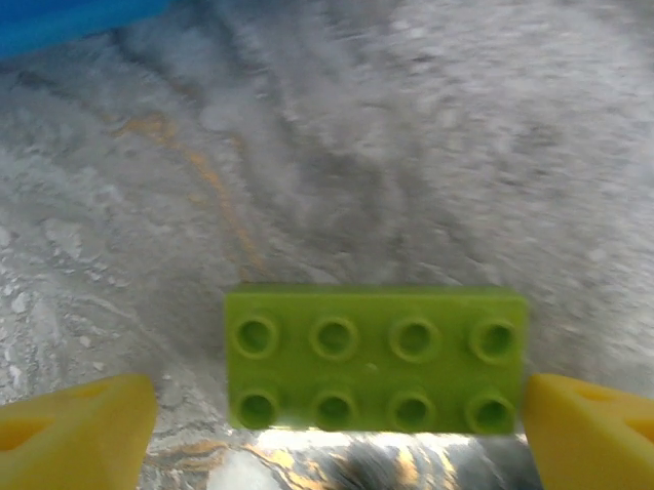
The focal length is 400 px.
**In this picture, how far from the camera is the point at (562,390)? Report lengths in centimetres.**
7.8 cm

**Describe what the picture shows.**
A green studded toy brick lies on a grey marbled surface between two yellow gripper fingers, with part of a blue object at the top left.

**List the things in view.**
Green toy brick, yellow gripper fingers, blue object, grey marbled surface

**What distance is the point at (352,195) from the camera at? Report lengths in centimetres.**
9.0 cm

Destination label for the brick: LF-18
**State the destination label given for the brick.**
LF-18

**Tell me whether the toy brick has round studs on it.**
Yes, the brick has round studs on it.

